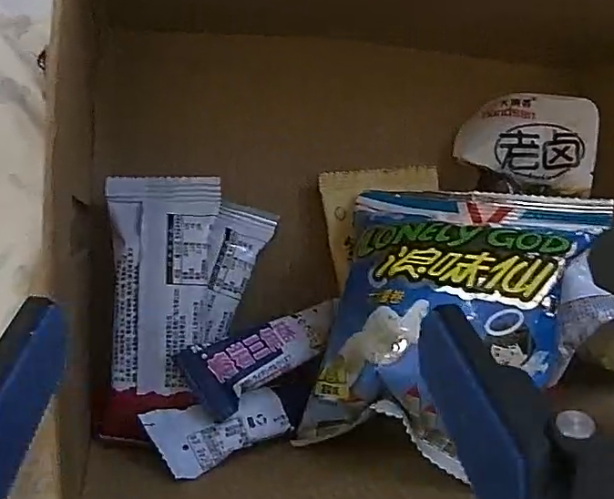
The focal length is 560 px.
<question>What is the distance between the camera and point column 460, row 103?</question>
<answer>27.1 cm.</answer>
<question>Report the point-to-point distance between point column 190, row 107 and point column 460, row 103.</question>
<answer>13.5 cm.</answer>
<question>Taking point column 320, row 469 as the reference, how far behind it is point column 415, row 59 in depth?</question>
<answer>7.2 cm.</answer>
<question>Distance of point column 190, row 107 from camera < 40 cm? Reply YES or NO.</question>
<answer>YES.</answer>
